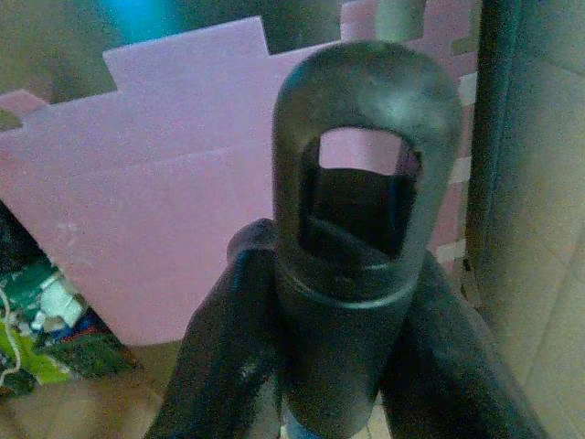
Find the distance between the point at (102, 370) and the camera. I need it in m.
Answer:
It's roughly 0.971 metres from the lens.
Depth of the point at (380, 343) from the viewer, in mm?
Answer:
It's about 63 millimetres away.
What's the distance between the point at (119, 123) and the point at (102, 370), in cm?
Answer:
Looks like 85.4 centimetres.
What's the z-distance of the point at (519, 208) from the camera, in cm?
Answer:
Close to 48.1 centimetres.
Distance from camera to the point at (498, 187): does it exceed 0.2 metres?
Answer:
yes
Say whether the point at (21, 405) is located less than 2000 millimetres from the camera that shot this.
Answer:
yes
